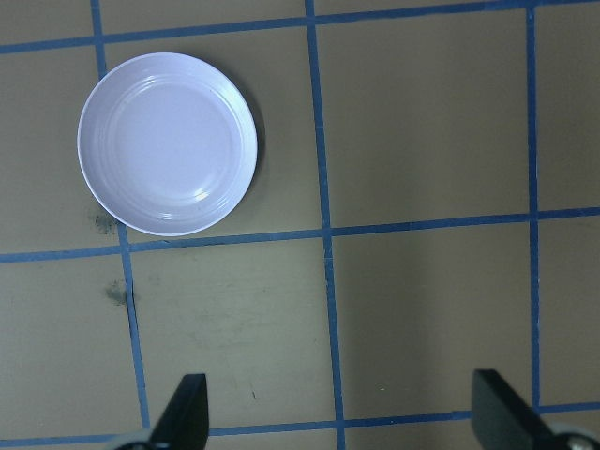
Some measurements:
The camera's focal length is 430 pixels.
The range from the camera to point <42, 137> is 501 millimeters.
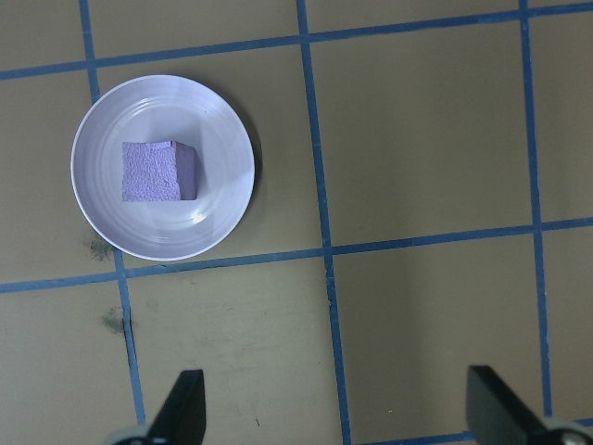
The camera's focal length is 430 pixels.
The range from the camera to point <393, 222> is 488 millimeters.
